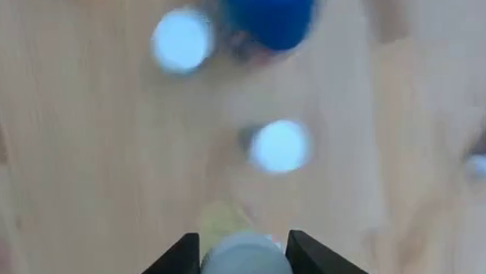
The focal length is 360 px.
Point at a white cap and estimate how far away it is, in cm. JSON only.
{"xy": [182, 37], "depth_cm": 17.2}
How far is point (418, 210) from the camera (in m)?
0.31
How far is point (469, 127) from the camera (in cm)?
30.1
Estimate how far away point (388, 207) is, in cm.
31.0
